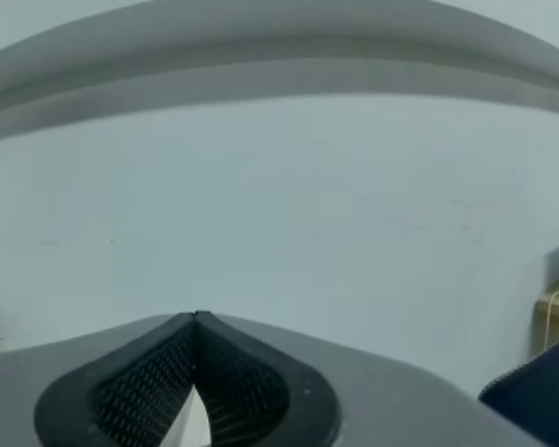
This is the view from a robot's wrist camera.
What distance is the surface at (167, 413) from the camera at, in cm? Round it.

8 centimetres

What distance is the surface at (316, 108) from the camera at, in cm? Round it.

52 centimetres

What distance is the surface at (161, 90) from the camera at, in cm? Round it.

45 centimetres

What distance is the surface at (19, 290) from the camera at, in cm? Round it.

39 centimetres

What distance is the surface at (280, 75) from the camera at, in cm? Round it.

50 centimetres

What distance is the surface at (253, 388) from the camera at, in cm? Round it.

7 centimetres

